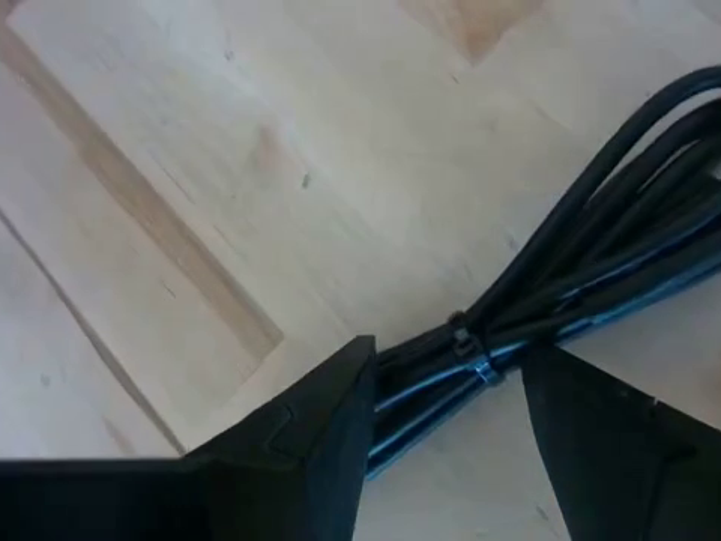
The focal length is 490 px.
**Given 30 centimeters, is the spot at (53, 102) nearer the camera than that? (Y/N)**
Y

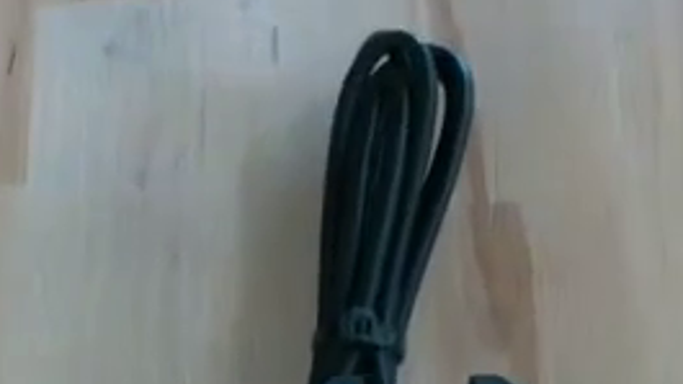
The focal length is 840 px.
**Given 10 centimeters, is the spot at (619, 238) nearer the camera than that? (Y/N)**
N

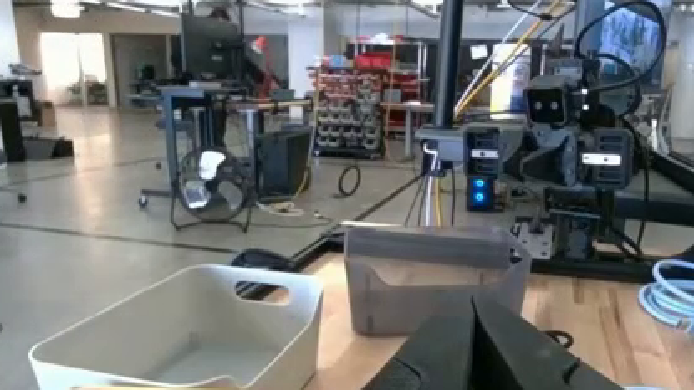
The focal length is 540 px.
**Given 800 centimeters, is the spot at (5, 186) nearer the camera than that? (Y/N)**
Y

